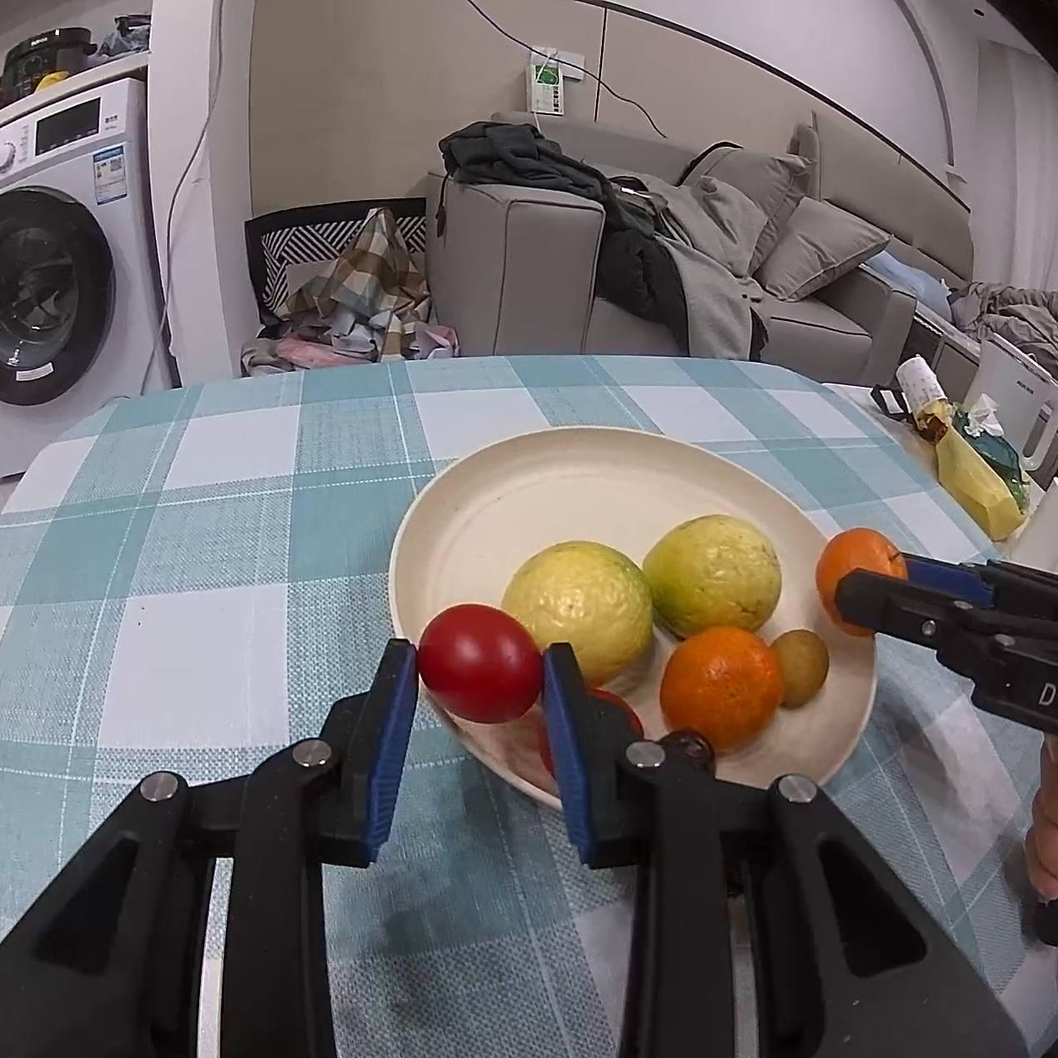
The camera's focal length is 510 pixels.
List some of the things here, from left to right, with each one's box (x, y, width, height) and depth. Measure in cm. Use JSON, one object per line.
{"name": "plaid cloth", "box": [277, 207, 153, 151], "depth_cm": 126.8}
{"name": "beige plate", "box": [389, 427, 486, 382], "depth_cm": 21.6}
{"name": "gray sofa", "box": [426, 117, 543, 268], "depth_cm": 78.6}
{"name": "black jacket", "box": [439, 122, 250, 232], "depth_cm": 82.9}
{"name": "dark brown fruit", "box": [659, 730, 56, 40], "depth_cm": 13.0}
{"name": "gray pillow", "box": [692, 147, 119, 125], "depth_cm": 94.0}
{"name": "gray pillow", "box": [755, 198, 136, 103], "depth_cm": 103.0}
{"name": "small brown fruit", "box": [771, 629, 59, 80], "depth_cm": 15.1}

